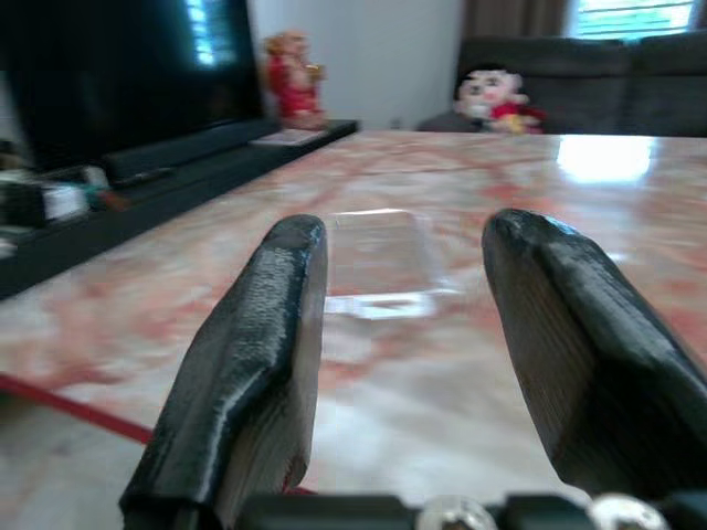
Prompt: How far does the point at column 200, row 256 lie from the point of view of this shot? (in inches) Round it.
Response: 17 inches

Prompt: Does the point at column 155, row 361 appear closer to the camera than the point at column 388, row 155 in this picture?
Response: yep

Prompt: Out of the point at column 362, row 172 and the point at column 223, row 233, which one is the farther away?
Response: the point at column 362, row 172

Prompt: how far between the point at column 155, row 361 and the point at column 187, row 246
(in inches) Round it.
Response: 8 inches

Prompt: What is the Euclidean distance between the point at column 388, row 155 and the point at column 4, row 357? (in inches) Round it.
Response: 26 inches

